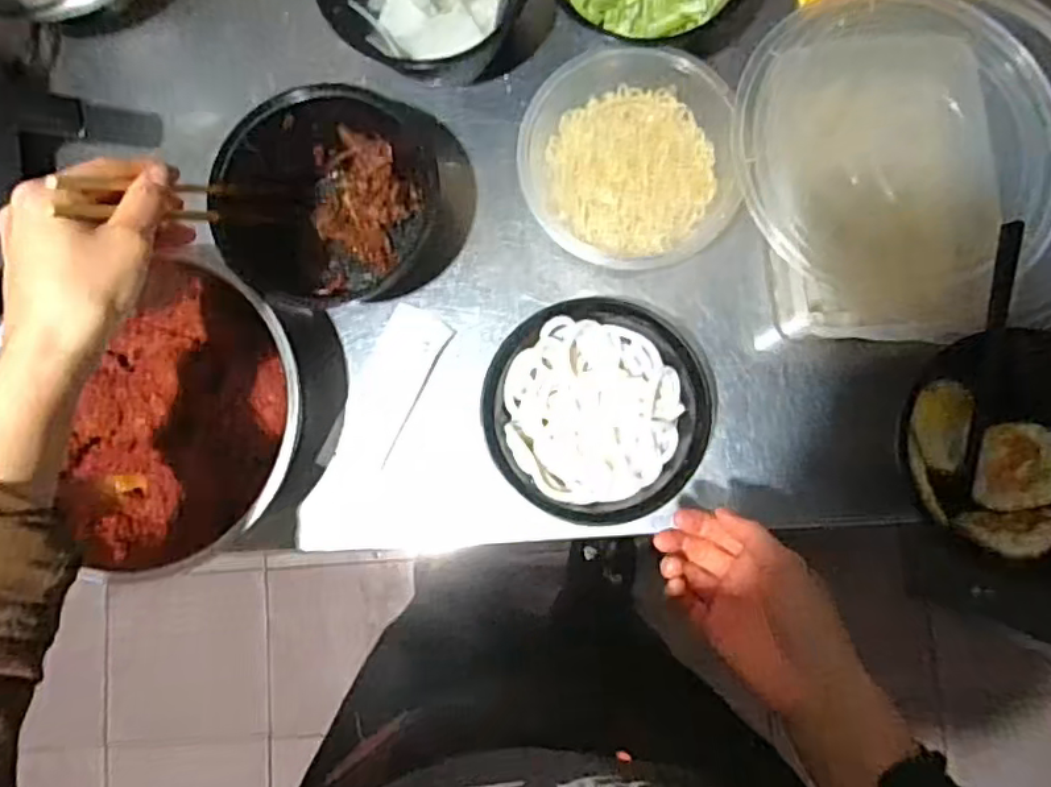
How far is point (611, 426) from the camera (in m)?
0.562
